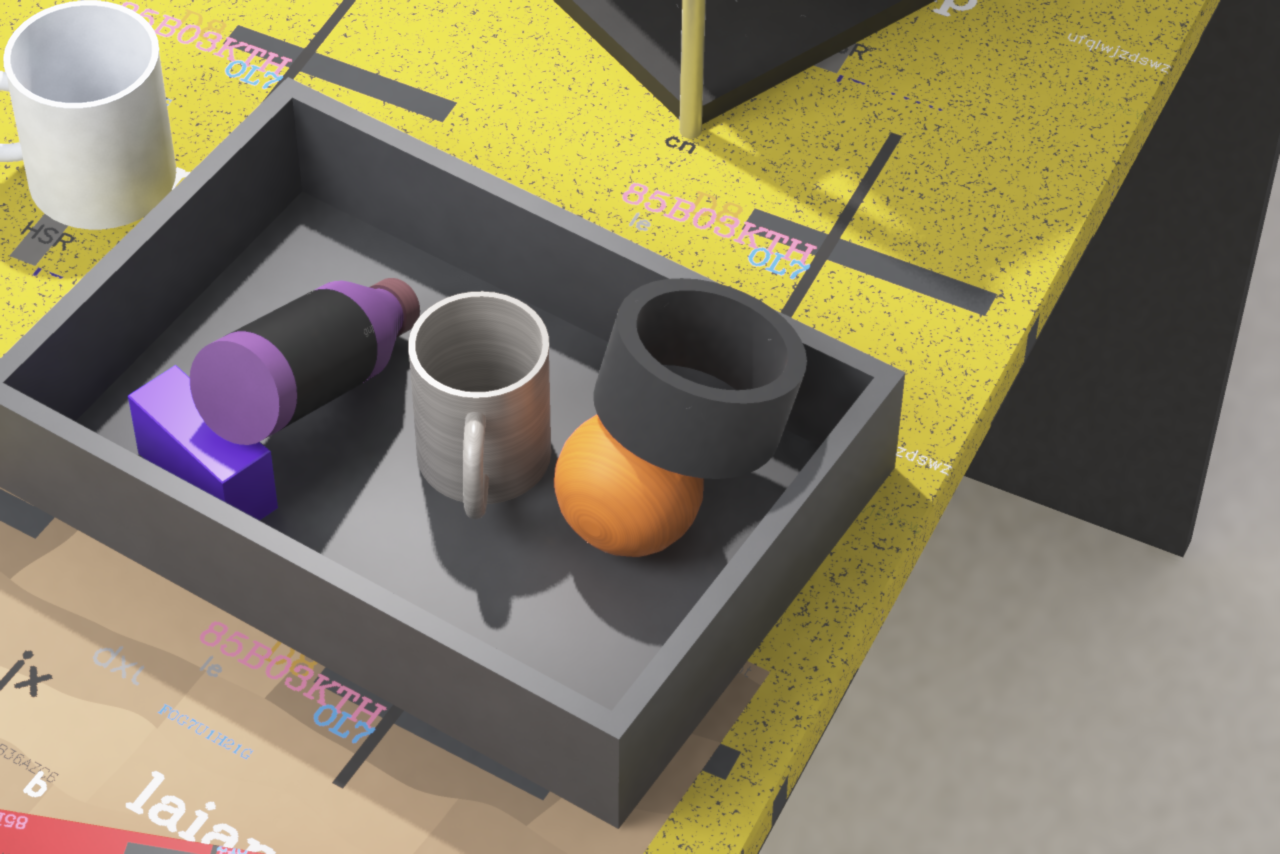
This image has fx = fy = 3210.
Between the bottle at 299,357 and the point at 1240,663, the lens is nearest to the bottle at 299,357.
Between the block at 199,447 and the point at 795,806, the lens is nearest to the block at 199,447.
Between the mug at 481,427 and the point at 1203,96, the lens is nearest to the mug at 481,427.
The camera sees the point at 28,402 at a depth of 1.57 meters.
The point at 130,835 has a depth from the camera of 1.46 meters.
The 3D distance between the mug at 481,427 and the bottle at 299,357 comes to 0.10 meters.
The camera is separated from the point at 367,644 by 1.52 meters.
